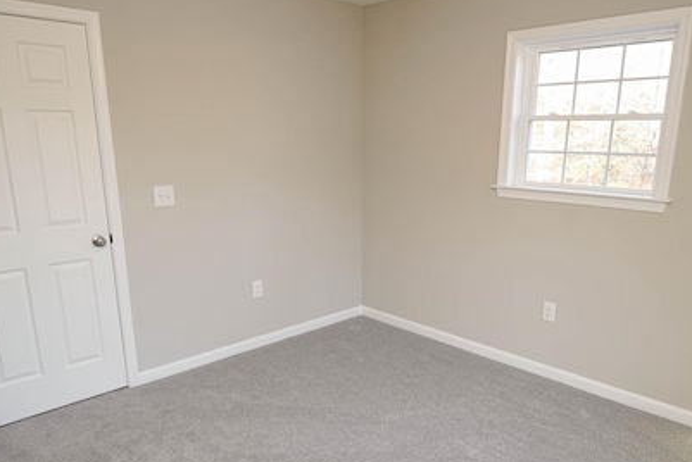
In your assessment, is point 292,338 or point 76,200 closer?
point 76,200

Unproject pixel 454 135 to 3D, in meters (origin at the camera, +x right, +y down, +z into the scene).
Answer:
(0.77, -0.66, 3.57)

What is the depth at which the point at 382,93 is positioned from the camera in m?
4.04

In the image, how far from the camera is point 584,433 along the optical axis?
8.40ft

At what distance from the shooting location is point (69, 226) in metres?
2.86

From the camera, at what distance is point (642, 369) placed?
2.79m

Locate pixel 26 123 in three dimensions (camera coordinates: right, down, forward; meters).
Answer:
(-1.61, -0.53, 2.69)

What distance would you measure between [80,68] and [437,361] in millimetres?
2805

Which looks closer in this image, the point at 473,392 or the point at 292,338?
the point at 473,392

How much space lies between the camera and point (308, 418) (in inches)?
109

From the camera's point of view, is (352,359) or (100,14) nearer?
(100,14)

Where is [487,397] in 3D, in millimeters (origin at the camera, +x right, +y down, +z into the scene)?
(868, 1023, 2973)

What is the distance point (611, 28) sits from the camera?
275 cm

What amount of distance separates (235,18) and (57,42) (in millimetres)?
1066

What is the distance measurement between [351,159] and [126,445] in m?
2.63

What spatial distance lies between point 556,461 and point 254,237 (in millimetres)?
2404

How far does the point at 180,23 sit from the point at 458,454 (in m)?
2.88

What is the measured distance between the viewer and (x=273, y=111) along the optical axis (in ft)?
12.0

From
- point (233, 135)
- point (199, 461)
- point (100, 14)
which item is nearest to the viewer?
point (199, 461)

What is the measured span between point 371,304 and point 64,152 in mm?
2573

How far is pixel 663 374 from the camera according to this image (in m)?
2.71

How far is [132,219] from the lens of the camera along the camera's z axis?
10.1ft

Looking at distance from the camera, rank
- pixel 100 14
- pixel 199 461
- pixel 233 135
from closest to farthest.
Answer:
pixel 199 461
pixel 100 14
pixel 233 135
